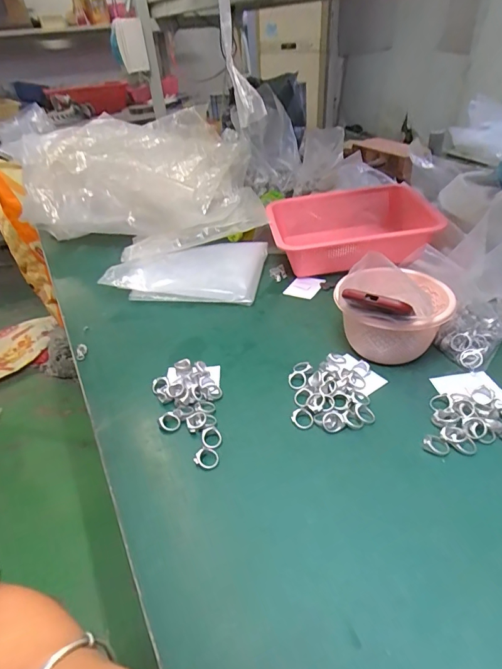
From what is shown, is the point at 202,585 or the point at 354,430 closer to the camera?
the point at 202,585

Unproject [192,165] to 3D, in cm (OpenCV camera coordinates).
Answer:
(-13.0, -37.6, 92.2)

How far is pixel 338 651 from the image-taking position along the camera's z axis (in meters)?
0.308

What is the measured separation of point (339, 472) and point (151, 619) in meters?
0.214

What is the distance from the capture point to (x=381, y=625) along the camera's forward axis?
31.8 cm

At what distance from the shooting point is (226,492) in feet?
1.369

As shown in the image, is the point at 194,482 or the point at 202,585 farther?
the point at 194,482

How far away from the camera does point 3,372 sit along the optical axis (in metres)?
1.737

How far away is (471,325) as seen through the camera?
57.7 centimetres

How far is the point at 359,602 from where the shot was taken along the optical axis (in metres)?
0.330

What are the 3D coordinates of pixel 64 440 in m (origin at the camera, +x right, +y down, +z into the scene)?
(-0.639, 0.365, 1.426)

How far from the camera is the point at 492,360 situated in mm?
559

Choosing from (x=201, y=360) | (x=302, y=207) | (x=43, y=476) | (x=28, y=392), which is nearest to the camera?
(x=201, y=360)

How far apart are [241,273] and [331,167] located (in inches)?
15.52

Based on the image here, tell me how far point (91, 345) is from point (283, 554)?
1.401ft

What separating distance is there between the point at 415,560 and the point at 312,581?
0.089 m

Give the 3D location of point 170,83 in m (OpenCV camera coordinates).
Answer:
(-0.434, -1.350, 2.235)

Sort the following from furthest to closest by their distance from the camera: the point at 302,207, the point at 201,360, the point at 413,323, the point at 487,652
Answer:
1. the point at 302,207
2. the point at 201,360
3. the point at 413,323
4. the point at 487,652

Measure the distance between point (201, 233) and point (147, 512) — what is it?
20.81 inches

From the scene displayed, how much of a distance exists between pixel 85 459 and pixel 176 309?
0.868 metres

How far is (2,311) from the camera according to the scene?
6.974ft

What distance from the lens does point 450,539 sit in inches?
14.39

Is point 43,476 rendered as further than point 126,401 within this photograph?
Yes
